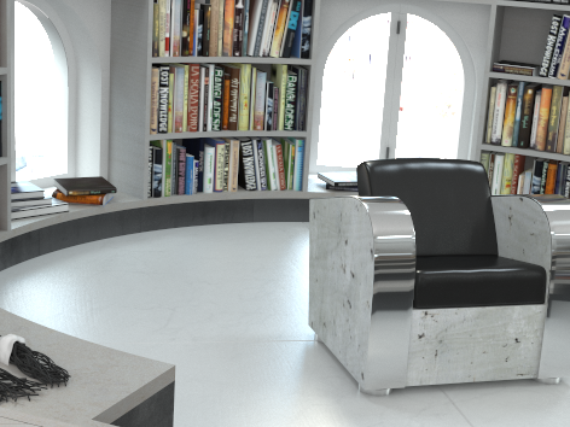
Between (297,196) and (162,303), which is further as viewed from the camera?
(297,196)

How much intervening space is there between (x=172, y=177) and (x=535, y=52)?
2.11m

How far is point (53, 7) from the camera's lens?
5459mm

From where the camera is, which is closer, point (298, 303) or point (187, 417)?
point (187, 417)

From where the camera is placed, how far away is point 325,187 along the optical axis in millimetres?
6068

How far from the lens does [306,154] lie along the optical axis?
232 inches

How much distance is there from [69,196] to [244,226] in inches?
39.0

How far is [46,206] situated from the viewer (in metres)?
5.09

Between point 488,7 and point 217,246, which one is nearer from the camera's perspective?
point 217,246

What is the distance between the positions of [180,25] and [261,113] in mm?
658

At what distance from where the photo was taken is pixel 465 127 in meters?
6.29

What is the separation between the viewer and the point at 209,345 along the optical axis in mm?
4053

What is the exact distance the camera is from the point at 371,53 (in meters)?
31.2

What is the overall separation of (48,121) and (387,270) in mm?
23879

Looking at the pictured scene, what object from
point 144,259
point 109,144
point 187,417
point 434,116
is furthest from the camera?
point 434,116

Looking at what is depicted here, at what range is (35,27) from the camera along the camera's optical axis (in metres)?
25.8

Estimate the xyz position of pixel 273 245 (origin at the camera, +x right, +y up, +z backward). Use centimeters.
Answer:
(-6, -16, -547)

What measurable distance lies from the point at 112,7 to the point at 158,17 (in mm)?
312

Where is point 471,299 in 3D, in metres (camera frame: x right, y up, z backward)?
(0.65, -0.30, -3.69)

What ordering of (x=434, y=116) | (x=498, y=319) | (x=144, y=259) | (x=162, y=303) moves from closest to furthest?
(x=498, y=319) → (x=162, y=303) → (x=144, y=259) → (x=434, y=116)

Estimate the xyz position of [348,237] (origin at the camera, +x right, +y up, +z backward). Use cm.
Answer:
(22, -8, -378)

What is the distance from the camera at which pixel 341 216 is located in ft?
12.6

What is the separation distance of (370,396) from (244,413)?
1.53 feet
